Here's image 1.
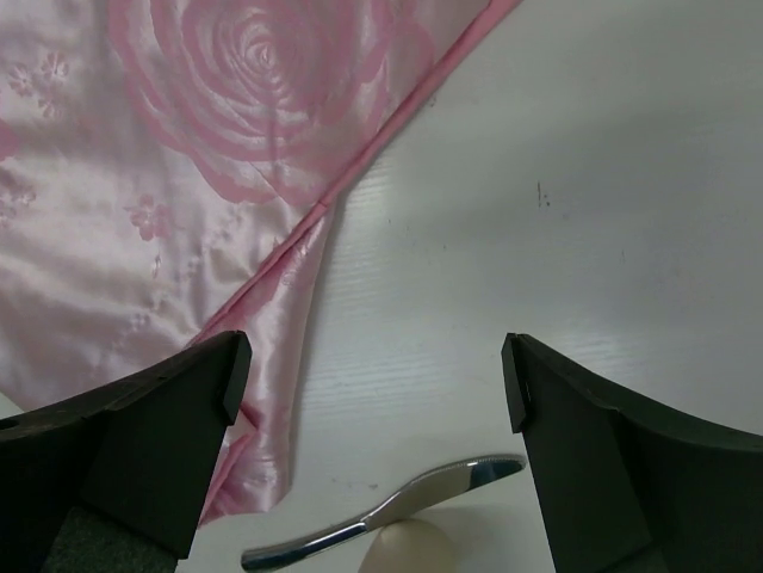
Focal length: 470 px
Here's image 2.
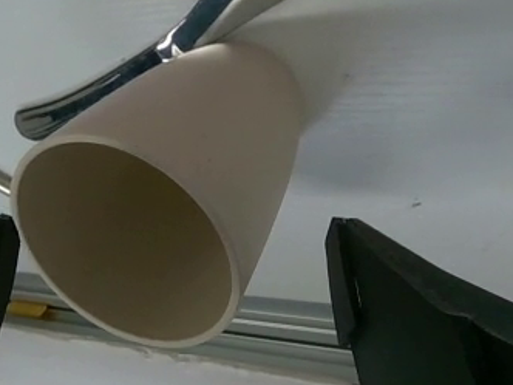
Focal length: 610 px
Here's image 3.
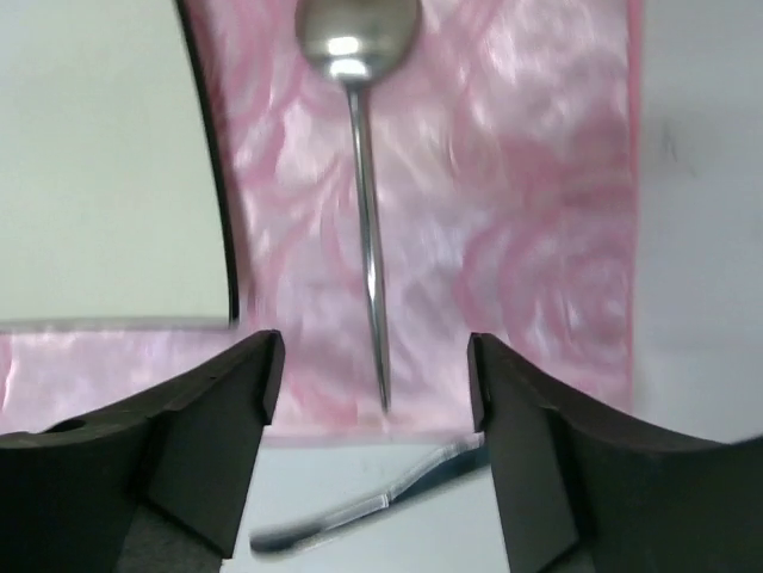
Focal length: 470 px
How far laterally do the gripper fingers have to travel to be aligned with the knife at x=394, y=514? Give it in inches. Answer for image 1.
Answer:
Close to 0.3 inches to the right.
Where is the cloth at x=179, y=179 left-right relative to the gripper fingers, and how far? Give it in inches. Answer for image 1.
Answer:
Maybe 4.5 inches to the left.
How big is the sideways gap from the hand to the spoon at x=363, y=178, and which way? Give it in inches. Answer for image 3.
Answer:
0.3 inches to the left or so.
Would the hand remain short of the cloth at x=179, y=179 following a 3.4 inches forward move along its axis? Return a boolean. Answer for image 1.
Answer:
True
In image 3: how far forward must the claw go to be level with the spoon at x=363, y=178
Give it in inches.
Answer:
3.3 inches from the fingertips.
